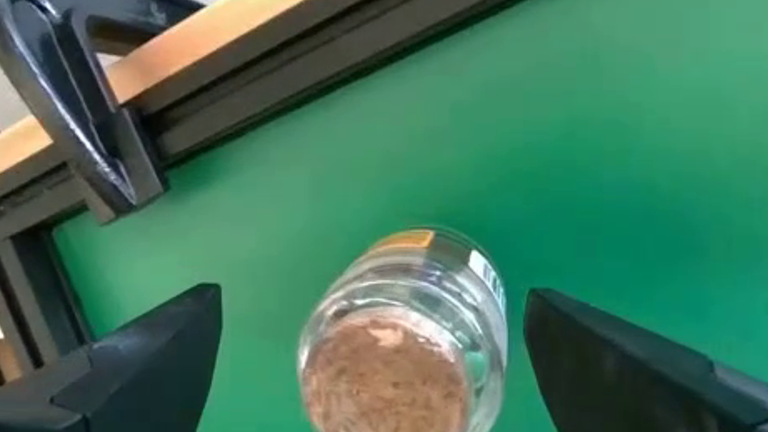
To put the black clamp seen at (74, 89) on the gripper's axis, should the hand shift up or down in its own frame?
up
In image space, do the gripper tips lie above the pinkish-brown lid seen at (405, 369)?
Yes.
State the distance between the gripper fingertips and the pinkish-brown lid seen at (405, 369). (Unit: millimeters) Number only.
20
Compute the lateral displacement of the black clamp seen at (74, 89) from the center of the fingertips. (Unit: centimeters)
left 7.6
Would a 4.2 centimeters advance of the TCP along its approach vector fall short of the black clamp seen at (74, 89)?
Yes.
